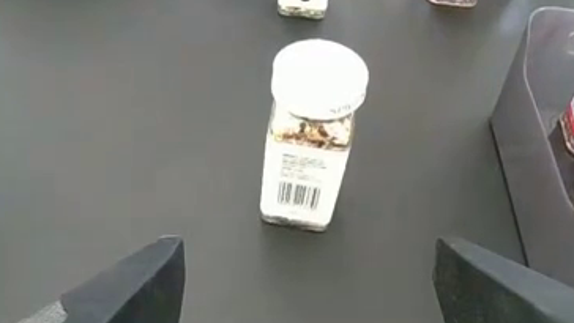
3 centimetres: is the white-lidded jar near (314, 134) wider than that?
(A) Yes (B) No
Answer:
(A) Yes
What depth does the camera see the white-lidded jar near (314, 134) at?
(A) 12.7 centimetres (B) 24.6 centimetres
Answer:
(B) 24.6 centimetres
